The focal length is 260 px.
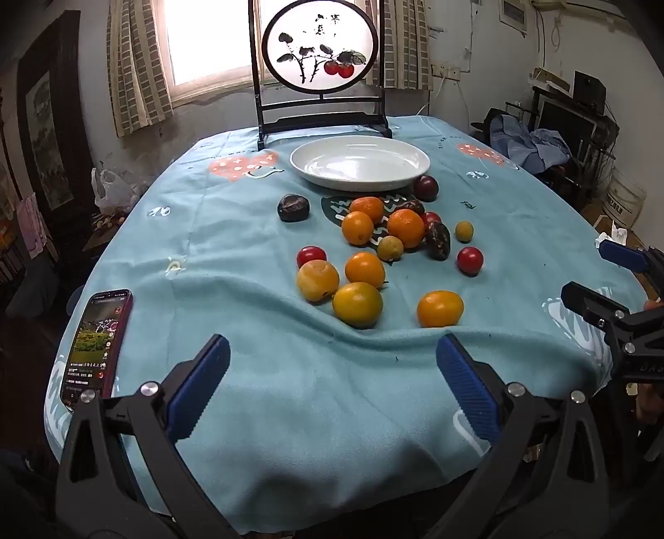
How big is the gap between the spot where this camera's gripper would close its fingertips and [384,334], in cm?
8.3

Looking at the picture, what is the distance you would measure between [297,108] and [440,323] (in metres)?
1.271

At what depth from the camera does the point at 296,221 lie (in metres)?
0.341

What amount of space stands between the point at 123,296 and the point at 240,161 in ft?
1.260

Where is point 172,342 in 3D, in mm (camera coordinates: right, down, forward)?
(-155, 78, 205)

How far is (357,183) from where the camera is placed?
347mm

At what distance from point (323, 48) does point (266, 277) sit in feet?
2.031

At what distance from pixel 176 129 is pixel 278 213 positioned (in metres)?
1.208

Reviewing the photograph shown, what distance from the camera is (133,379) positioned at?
166 mm

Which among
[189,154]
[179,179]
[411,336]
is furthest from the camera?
[189,154]

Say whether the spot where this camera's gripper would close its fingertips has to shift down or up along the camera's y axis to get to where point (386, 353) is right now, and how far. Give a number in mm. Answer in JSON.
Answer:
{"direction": "down", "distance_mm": 38}

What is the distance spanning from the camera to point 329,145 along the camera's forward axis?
1.701 ft

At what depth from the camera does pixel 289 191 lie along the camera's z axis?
0.400 metres

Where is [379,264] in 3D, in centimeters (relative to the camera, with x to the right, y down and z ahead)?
(4.5, 0.2, 23.8)

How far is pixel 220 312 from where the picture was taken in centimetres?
23.2

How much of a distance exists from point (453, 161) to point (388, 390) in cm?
49.7

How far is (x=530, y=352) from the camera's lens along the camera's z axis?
157mm

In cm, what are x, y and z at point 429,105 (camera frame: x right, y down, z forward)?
(54.1, -87.3, 115.0)

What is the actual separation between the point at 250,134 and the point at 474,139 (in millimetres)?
703

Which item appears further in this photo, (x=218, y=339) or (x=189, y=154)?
(x=189, y=154)

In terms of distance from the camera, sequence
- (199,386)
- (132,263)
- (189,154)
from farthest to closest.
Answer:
(189,154) → (132,263) → (199,386)

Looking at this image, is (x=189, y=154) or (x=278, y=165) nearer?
(x=278, y=165)

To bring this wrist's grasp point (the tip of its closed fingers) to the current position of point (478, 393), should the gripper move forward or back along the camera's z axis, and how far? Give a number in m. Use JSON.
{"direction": "back", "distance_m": 0.062}

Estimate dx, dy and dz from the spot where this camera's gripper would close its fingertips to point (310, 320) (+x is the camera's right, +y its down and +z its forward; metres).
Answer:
(-0.018, 0.014, 0.084)

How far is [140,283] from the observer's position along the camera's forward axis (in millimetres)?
260

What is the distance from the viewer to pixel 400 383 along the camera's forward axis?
0.556 feet

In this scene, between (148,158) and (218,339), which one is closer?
(218,339)
